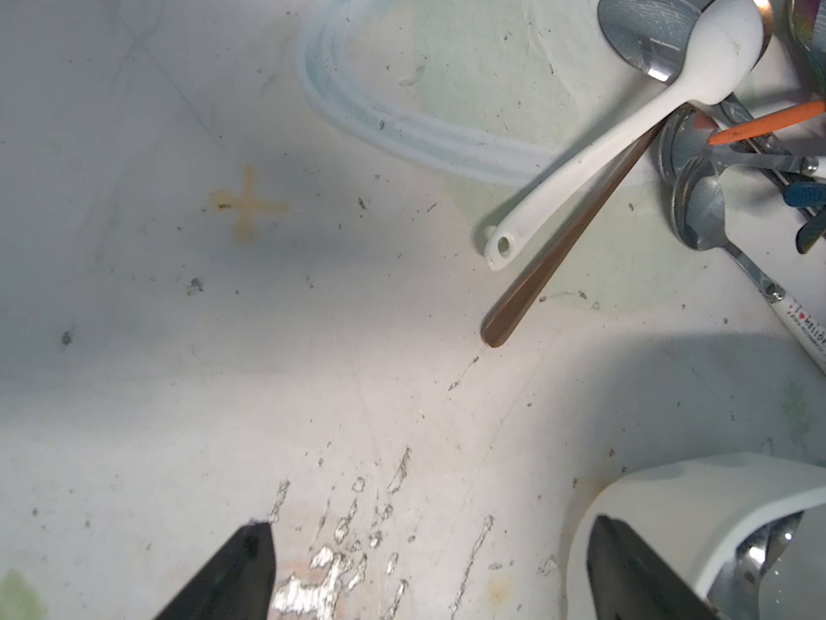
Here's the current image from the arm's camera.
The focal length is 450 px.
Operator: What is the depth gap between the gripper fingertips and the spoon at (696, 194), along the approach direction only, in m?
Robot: 0.143 meters.
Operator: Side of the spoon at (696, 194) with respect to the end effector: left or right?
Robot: Right.
